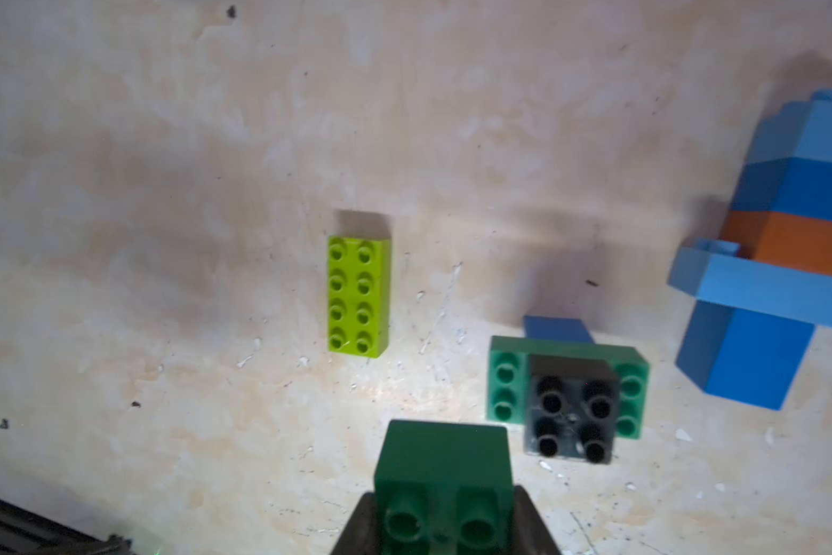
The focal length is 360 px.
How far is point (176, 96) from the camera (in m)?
0.220
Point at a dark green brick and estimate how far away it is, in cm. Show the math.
Location: (444, 462)
Edge pixels: (376, 502), (511, 512)
Span in the image = √((511 - 376)² + (512 - 502)²) = 135 px
Real span ≈ 3.0 cm
Distance from the camera = focal length · real span / span in the image = 360 · 3.0 / 135 = 8.0 cm
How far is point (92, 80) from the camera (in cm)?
23.0
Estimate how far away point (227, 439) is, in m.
0.269
